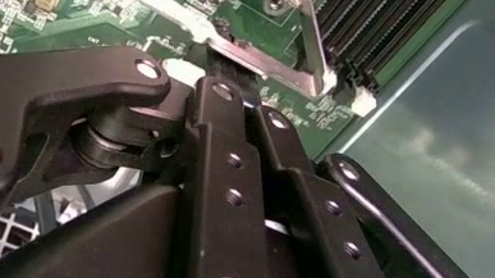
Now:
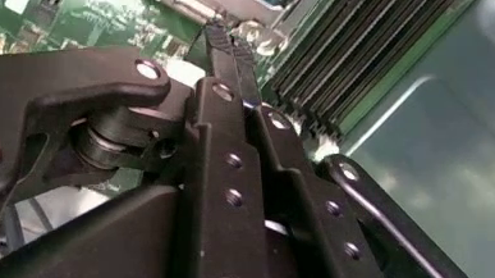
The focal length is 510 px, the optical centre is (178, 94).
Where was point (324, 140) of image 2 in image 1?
[360, 91]
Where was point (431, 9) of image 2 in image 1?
out of view
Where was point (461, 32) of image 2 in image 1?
out of view
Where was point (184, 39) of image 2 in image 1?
out of view
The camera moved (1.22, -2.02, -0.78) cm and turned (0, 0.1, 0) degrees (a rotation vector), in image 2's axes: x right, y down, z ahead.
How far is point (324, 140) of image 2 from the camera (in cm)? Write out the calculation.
Match in image 1: (360, 91)
Lens distortion: small
Without the rotation = (360, 91) rotated by (0, -0.1, 0) degrees = (359, 91)
Shift in y = 91 − 140 = -49 px
Pixels from centre = 91 − 94 = -3 px
Depth = (focal length × move down − pixels from centre × move ahead) / shift = (510 × (-2.02) − (-3) × (-0.78)) / (-49) = (-1030.2 − 2.34) / (-49) = -1032.54 / (-49) = 21.1 cm
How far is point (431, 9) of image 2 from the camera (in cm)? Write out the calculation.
Match in image 1: out of view, so can't triangulate
Estimated depth ≈ 19.2 cm
